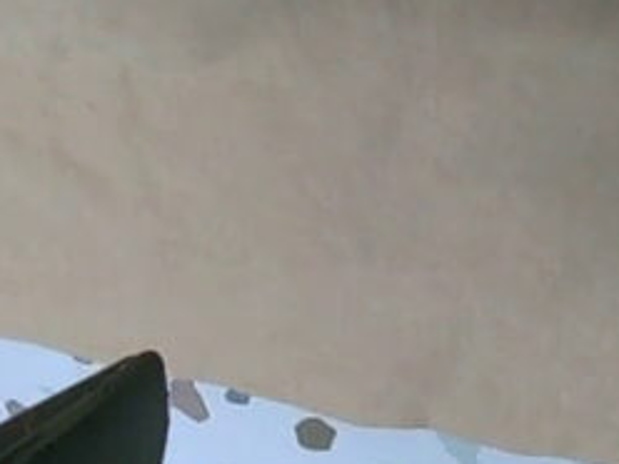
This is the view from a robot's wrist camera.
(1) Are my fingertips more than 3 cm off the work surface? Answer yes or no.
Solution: Yes.
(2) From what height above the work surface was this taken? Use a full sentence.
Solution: The lens's height over the work surface is 16.2 cm.
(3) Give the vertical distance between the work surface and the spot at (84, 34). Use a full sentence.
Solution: Relative to the work surface, the height of the spot at (84, 34) is 0.0 cm.
